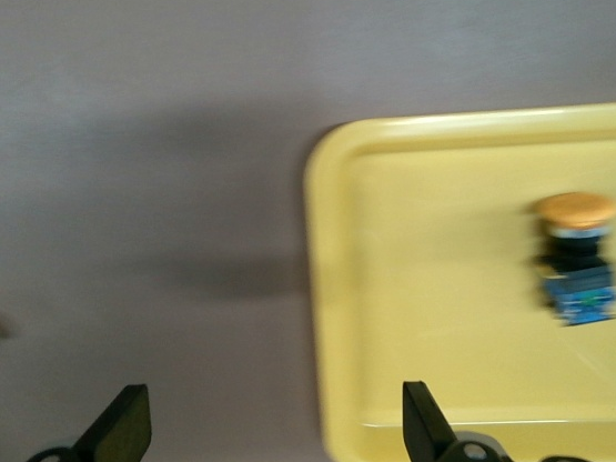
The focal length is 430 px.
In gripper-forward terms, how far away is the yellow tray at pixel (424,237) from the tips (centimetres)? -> 13.2
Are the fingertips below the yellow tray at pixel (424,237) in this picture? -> yes
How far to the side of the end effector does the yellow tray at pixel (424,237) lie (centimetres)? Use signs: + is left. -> -9.3
